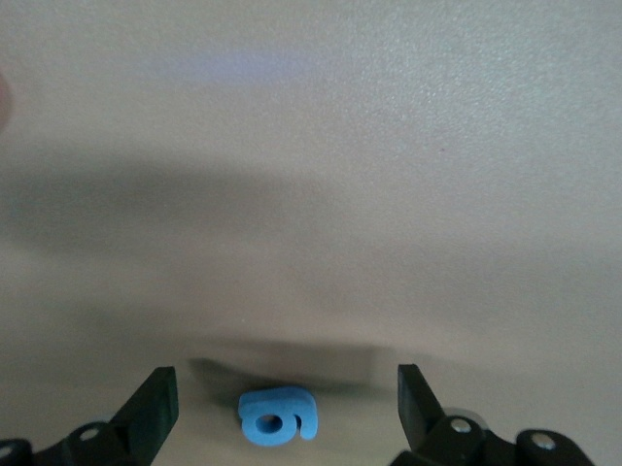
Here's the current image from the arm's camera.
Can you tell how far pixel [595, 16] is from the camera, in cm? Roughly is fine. about 13cm
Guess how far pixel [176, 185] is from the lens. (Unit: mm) about 140mm
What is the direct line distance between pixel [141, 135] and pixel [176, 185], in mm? about 21mm
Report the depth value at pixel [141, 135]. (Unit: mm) about 135mm
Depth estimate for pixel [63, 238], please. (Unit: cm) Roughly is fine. about 14cm
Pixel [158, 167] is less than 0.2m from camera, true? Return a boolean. true
